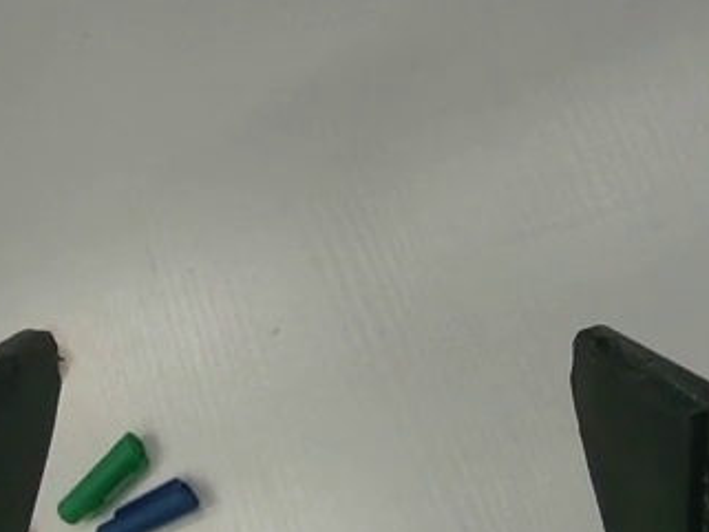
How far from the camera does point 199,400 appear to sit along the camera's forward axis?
0.323m

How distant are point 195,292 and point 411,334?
0.088 m

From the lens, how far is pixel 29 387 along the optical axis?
0.133 m

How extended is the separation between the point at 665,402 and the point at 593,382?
0.029 meters

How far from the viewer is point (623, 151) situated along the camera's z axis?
0.945 ft

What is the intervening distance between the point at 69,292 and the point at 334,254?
0.116 m

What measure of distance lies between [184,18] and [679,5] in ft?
0.629

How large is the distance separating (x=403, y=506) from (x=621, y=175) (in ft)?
0.430

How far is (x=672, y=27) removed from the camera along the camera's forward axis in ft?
0.952

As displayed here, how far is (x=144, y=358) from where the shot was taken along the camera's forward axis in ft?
1.096

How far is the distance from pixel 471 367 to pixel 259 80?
140 millimetres

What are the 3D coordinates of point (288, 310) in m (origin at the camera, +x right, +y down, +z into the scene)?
(-0.024, 0.016, 0.318)

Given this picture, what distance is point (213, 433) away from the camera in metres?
0.319

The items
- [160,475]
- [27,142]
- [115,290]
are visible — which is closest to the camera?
[160,475]

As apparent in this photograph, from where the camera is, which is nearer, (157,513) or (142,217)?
(157,513)

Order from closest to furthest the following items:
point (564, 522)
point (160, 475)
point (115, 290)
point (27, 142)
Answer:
point (564, 522), point (160, 475), point (115, 290), point (27, 142)

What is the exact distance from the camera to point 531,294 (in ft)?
0.951

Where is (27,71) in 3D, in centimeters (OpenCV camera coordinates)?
(-14.7, -8.7, 38.1)

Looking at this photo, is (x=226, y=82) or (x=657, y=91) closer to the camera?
(x=657, y=91)

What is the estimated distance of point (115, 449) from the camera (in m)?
0.323

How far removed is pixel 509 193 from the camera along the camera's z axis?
0.299m

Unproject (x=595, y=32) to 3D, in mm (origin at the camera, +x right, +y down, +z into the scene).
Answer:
(82, -80, 298)

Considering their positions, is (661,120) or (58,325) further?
(58,325)
